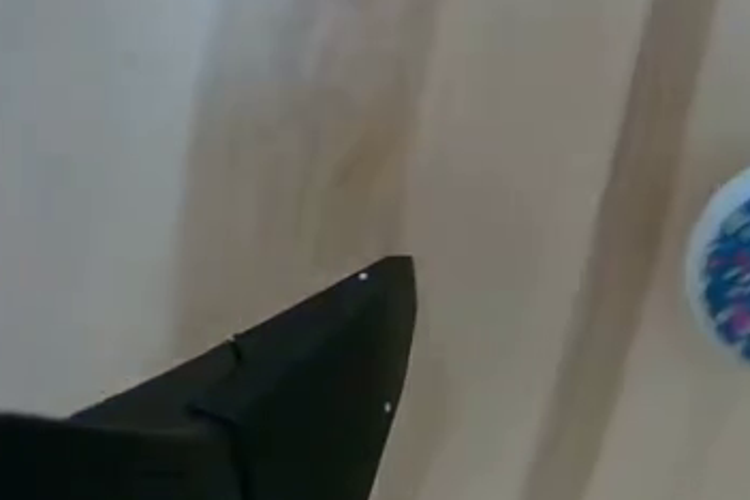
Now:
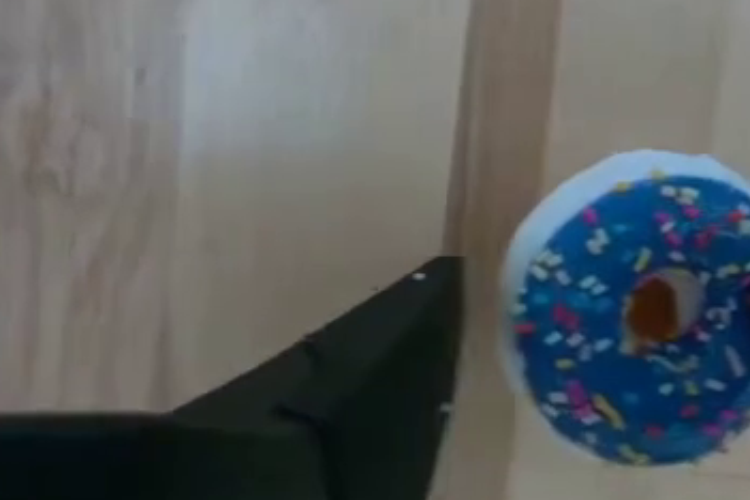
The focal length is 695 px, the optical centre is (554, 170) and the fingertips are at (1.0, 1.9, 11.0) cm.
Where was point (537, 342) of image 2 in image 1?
[717, 277]
